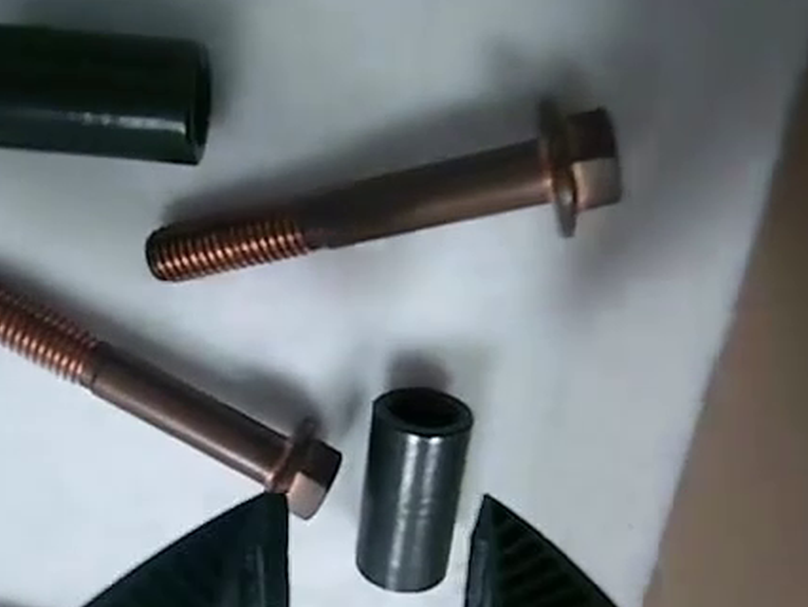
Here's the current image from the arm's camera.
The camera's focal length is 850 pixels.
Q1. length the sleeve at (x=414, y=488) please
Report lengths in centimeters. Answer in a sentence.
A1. At its longest, the sleeve at (x=414, y=488) measures roughly 3.7cm.

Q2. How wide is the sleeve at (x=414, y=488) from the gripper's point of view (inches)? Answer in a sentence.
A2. Measured across, the sleeve at (x=414, y=488) comes to 0.7in.

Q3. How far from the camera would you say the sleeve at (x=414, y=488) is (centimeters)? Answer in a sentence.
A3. Seen from the camera, the sleeve at (x=414, y=488) lies at a depth of 14.4cm.

